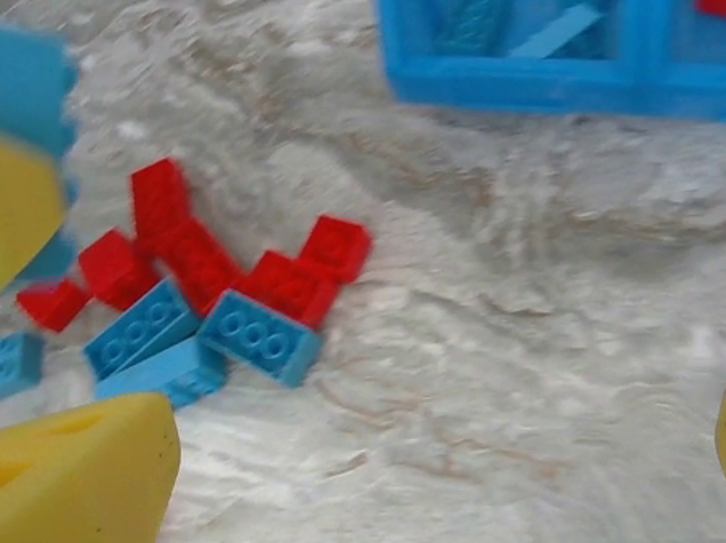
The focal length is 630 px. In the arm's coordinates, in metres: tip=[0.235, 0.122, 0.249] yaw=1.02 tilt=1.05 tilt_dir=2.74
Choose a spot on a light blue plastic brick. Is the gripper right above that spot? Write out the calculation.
Light blue plastic brick: at (242, 330)
Where the gripper would land: (579, 535)
Offset right in the image ≈ -0.174 m
Offset up in the image ≈ 0.106 m
Image right, in the arm's axes = (cos(yaw), sin(yaw)) = (cos(1.02), sin(1.02)) = (0.523, 0.852)
Image up, in the arm's axes = (-sin(yaw), cos(yaw)) = (-0.852, 0.523)
Move = offset right · image right + offset up · image up = -0.174 · (0.523, 0.852) + 0.106 · (-0.852, 0.523) = (-0.181, -0.093) m
Goal = tip + move = (0.235, 0.122) + (-0.181, -0.093) = (0.054, 0.029) m
Distance to move = √((-0.181)² + (-0.093)²) = 0.203 m
Lined up (within 0.02 m)? 0.203 ≥ 0.02, so no
